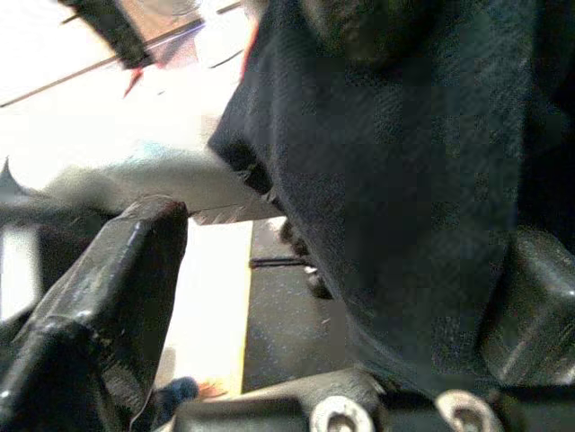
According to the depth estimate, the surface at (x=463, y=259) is 7 cm from the camera.
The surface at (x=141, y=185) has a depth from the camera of 24 cm.
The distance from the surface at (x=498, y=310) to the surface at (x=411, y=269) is 2 cm.
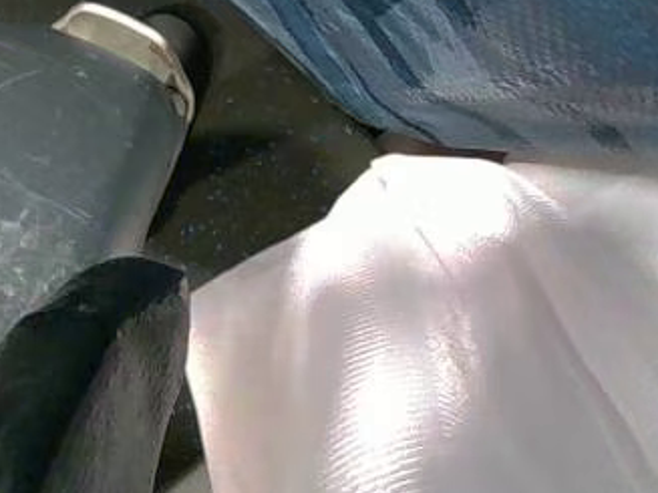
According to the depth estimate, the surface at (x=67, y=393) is 7 cm from the camera.
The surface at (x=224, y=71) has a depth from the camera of 60 cm.
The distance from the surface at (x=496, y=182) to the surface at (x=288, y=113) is 36 cm.
